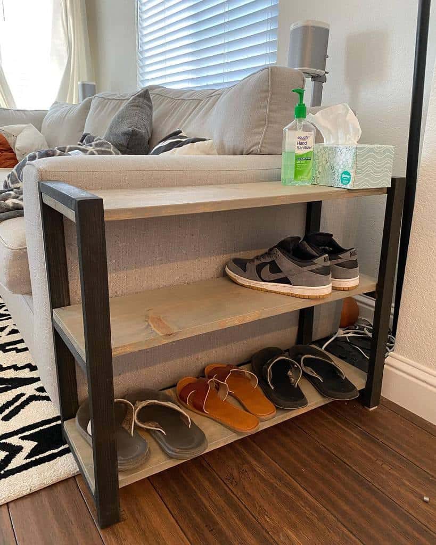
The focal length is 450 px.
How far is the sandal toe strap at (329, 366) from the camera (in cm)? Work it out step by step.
Edges: (300, 360), (345, 379)
Actual span across the view ≈ 13.6 cm
Apparent span = sqrt((345 - 300)^2 + (379 - 360)^2) = 49 px
Distance = focal length * actual span / apparent span = 450 * 13.6 / 49 = 124.9 cm
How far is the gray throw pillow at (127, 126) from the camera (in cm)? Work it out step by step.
Edges: (143, 89), (143, 154)
Actual span across the view ≈ 26.7 cm
Apparent span = 154 - 89 = 65 px
Distance = focal length * actual span / apparent span = 450 * 26.7 / 65 = 184.8 cm
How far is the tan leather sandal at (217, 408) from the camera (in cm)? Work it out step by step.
Edges: (177, 384), (259, 425)
Actual span across the view ≈ 21.9 cm
Apparent span = sqrt((259 - 177)^2 + (425 - 384)^2) = 92 px
Distance = focal length * actual span / apparent span = 450 * 21.9 / 92 = 107.1 cm
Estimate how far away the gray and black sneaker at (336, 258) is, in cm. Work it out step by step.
Edges: (316, 232), (353, 289)
Actual span across the view ≈ 17.1 cm
Apparent span = sqrt((353 - 316)^2 + (289 - 232)^2) = 68 px
Distance = focal length * actual span / apparent span = 450 * 17.1 / 68 = 113.2 cm
